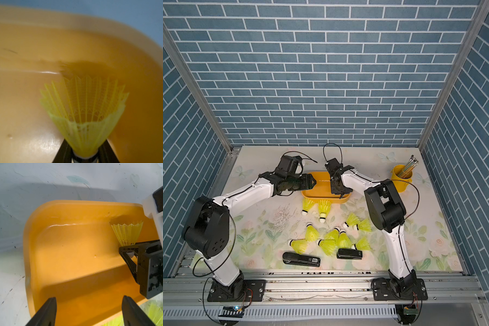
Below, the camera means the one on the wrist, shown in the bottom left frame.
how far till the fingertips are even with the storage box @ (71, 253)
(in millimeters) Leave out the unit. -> 108
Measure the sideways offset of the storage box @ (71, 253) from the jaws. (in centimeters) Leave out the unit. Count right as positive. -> -3.3
